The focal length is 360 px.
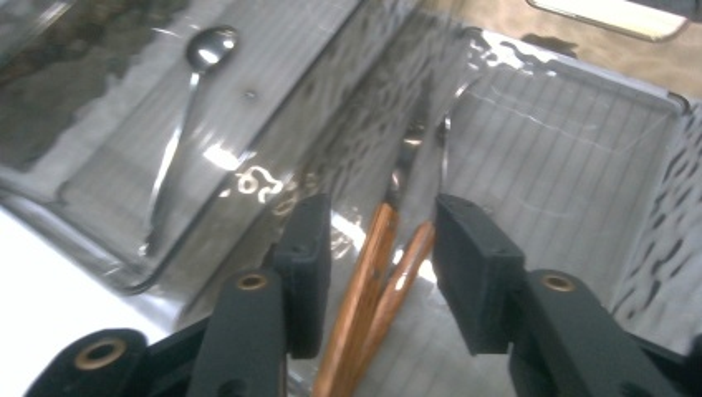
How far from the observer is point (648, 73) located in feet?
0.723

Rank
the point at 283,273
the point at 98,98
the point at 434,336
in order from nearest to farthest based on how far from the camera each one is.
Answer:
the point at 283,273
the point at 434,336
the point at 98,98

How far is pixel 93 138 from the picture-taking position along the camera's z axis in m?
0.255

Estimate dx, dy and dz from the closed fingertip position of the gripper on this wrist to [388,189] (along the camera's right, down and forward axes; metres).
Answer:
(0.014, -0.012, 0.103)

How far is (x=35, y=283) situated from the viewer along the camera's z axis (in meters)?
0.217

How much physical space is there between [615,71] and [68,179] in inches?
14.56

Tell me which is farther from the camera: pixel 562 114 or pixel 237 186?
pixel 562 114

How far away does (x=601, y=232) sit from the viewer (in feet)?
0.640

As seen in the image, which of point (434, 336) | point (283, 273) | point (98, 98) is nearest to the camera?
point (283, 273)

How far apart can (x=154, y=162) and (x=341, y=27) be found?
0.156 m

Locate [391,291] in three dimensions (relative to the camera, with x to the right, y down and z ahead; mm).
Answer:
(22, 49, 189)

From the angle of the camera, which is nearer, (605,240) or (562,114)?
(605,240)

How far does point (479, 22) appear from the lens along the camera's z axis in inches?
10.15

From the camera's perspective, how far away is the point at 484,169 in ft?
0.708

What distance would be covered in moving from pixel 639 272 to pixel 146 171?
28.8cm

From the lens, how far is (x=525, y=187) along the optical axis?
209 millimetres

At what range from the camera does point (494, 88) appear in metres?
0.240

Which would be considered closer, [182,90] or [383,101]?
[383,101]

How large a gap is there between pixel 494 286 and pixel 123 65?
0.944ft

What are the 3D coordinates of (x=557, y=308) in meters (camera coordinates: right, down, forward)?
(0.034, 0.018, 0.059)

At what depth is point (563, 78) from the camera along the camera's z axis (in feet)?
0.781

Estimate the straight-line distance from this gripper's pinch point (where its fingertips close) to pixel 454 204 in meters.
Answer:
0.027

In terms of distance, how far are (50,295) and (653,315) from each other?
0.311m

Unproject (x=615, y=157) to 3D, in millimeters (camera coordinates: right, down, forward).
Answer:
(157, -24, 212)

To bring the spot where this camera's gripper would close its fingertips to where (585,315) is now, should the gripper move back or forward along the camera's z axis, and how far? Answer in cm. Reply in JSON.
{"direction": "back", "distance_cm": 5.5}

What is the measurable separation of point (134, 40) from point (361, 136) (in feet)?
0.635

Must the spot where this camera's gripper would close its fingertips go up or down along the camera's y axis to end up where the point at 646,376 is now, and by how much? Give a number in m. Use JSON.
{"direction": "down", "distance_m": 0.017}
